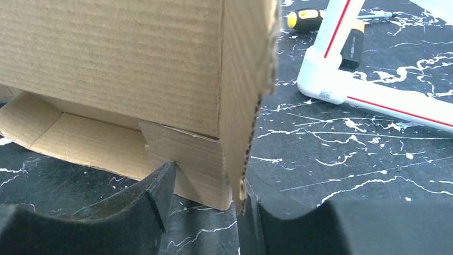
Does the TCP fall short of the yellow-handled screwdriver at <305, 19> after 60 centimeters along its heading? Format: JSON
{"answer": false}
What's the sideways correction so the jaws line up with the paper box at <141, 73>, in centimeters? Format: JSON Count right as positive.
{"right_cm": -2.2}
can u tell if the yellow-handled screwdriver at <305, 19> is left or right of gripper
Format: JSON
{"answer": "right"}
